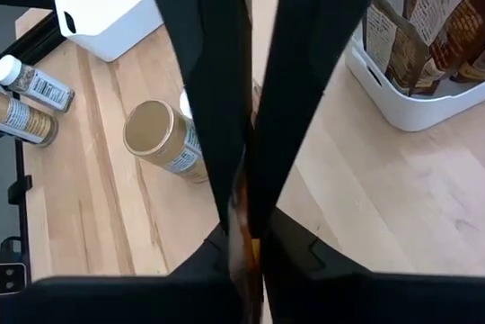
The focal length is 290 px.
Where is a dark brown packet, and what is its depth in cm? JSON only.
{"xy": [409, 50], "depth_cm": 20.2}
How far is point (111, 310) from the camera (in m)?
0.036
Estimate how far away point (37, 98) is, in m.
0.468
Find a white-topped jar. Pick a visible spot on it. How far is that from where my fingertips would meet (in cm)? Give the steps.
Where the fingertips would meet: pixel (251, 212), depth ≈ 10.9 cm
White-topped jar: pixel (16, 75), depth ≈ 43.1 cm
Forward = object depth - fingertip depth = 43.1 - 10.9 = 32.2 cm
Right of the fingertips ≈ -32.1 cm
Down from the fingertips ≈ -15.0 cm
Straight-line distance = √(forward² + right² + down²) = √(32.2² + (-32.1)² + (-15.0)²) = 47.9 cm
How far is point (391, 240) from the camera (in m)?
0.263
